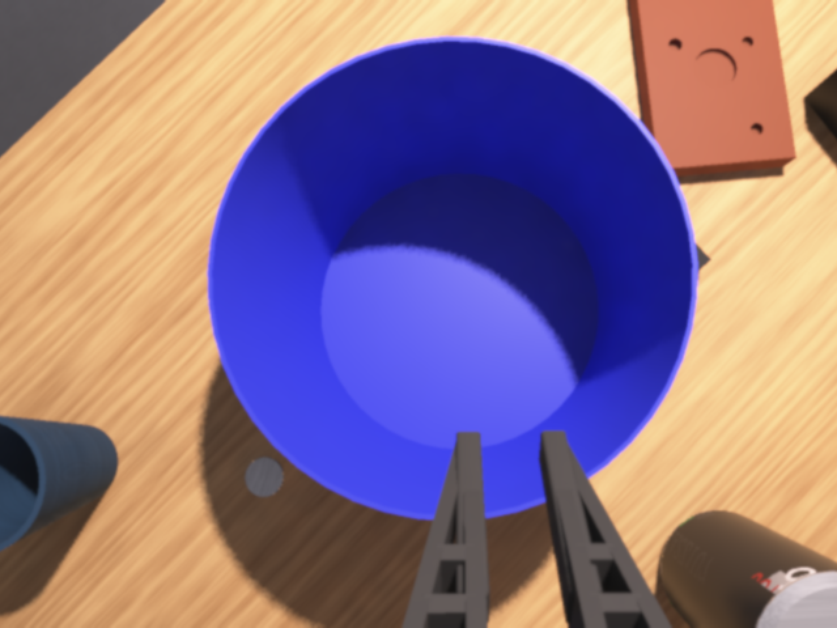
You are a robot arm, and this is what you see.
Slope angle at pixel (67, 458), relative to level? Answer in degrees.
Around 82°
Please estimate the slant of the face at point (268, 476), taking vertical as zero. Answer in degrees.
Around 90°
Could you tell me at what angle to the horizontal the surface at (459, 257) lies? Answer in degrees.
Around 0°
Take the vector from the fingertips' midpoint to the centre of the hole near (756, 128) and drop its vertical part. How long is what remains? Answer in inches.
Around 9 inches
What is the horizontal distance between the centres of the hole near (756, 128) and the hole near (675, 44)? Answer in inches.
Around 3 inches
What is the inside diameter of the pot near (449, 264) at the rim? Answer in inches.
Around 7 inches
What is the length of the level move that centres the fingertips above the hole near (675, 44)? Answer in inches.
Around 9 inches
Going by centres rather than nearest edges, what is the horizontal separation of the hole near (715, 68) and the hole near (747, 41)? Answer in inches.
Around 1 inch
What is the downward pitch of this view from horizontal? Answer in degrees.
Around 82°
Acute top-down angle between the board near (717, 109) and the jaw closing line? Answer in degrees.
Around 86°
